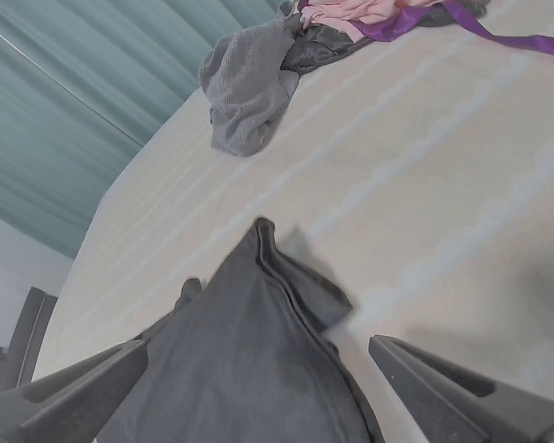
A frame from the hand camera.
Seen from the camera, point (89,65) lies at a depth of 41 inches.
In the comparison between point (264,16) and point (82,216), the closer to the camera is point (264,16).
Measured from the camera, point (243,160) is 13 inches away.
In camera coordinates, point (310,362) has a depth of 5 inches.
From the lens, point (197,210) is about 13 inches away.
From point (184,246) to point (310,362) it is 9 inches.
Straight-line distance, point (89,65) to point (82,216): 50 inches.
